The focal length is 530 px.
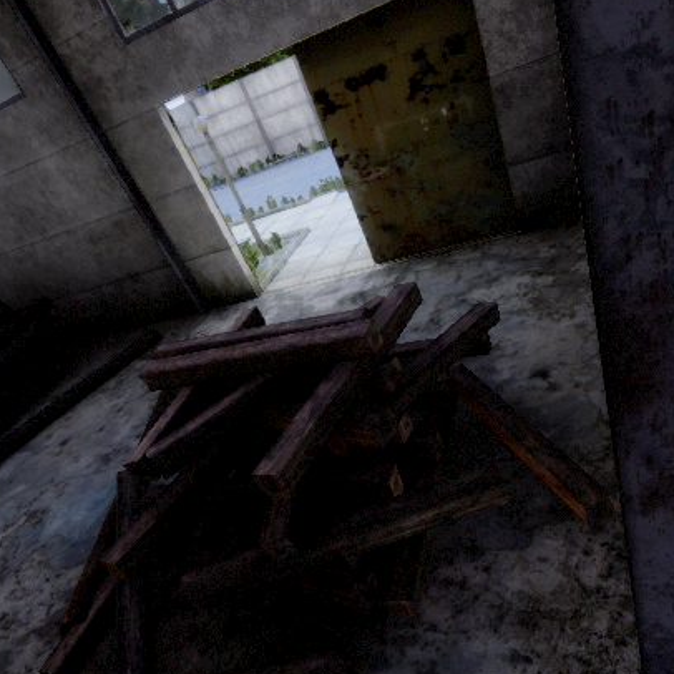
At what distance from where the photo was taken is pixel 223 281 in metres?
11.9

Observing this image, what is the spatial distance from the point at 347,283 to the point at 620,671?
8.37m

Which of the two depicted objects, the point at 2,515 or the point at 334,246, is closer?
the point at 2,515

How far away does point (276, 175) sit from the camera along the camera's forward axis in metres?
24.9

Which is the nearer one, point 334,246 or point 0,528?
point 0,528

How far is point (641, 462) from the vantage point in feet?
5.22

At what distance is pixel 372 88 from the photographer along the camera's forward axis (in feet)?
30.1

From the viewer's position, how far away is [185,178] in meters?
10.8

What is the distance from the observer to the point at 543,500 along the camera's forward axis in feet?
14.6

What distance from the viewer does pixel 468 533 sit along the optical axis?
4.48 metres

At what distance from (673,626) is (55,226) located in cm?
1325

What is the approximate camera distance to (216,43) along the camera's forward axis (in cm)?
936

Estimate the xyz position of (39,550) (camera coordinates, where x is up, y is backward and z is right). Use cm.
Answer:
(-281, -697, -384)

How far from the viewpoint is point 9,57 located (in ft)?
34.8

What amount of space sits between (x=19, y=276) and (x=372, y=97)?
9524 mm

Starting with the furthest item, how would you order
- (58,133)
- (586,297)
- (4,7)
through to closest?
(58,133)
(4,7)
(586,297)

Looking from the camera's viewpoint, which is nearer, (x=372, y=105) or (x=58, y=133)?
(x=372, y=105)

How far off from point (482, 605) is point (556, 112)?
741 cm

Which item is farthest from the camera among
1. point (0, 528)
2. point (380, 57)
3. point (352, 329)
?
point (380, 57)

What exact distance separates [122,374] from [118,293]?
2.58 metres

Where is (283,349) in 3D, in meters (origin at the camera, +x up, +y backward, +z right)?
(-0.14, -4.65, -0.44)

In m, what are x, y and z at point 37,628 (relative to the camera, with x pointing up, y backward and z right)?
(-3.18, -5.70, -3.22)

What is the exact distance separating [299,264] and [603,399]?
8.94 meters
